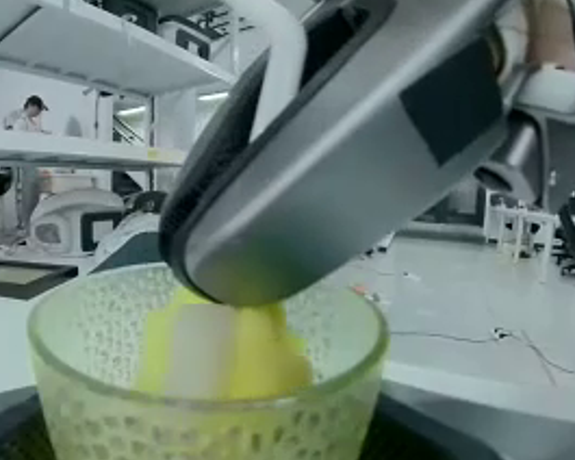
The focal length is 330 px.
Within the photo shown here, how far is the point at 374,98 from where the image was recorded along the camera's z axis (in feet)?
0.175

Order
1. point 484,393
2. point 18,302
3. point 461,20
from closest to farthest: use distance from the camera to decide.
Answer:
point 461,20, point 484,393, point 18,302

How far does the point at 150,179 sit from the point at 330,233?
1.985 meters

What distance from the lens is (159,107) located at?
1.789m

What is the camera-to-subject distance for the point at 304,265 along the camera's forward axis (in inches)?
2.67

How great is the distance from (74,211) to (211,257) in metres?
1.177

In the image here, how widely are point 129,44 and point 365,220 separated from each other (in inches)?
49.38

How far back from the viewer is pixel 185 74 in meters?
1.374

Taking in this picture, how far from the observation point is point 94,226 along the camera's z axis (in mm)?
1064

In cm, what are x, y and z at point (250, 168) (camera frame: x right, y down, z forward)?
(-0.7, -1.2, 6.2)

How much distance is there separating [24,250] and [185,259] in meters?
1.324

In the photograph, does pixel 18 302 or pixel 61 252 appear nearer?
pixel 18 302

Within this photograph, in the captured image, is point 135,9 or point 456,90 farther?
point 135,9

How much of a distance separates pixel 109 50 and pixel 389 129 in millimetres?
1348

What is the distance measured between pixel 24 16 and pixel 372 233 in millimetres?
1176

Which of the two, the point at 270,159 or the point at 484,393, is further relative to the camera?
the point at 484,393

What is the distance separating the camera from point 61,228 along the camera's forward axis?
3.117 feet

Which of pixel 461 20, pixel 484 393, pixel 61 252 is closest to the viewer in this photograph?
pixel 461 20

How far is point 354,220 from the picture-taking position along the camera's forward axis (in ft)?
0.214

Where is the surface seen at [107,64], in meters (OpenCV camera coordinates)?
(-0.728, -0.713, 1.145)

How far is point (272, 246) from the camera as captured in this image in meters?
0.064

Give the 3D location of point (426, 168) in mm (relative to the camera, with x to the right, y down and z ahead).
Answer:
(27, -12, 62)

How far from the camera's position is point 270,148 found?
0.201 ft
